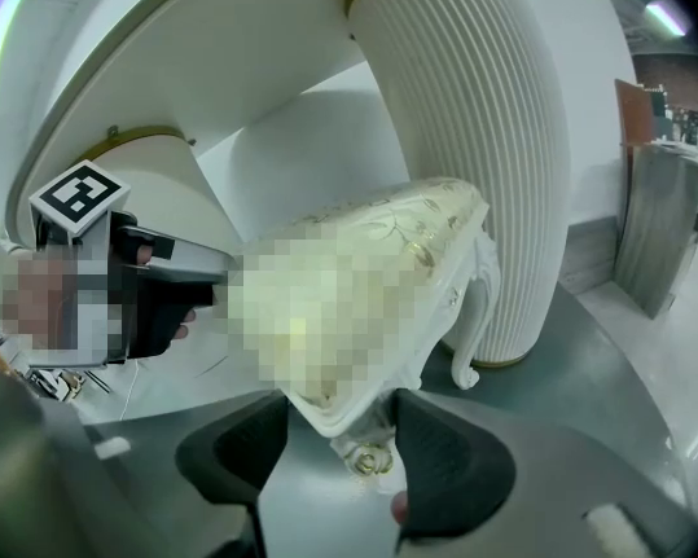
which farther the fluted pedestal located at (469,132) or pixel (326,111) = Pixel (326,111)
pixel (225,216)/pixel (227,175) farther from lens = Pixel (227,175)
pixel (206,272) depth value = 13.7 cm
